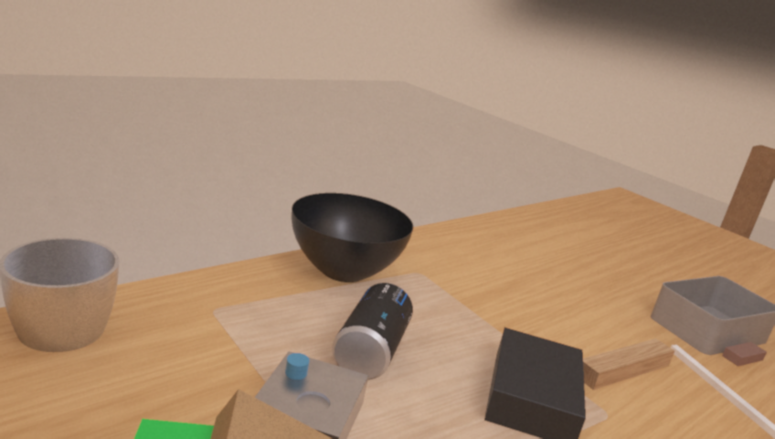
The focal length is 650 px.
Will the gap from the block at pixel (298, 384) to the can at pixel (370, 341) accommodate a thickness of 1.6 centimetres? yes
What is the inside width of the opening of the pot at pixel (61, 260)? 10.3 centimetres
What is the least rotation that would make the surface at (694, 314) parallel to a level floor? 90 deg
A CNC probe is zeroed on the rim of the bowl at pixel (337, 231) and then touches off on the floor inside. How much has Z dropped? 8.4 centimetres
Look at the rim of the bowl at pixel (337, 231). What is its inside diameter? 17.1 centimetres
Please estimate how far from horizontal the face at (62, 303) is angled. 87 deg
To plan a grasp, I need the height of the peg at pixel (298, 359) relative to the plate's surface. 1.6 centimetres
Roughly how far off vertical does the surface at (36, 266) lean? 5 deg
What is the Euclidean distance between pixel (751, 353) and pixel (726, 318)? 13.1 centimetres
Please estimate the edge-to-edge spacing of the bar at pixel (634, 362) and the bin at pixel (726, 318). 8.5 centimetres
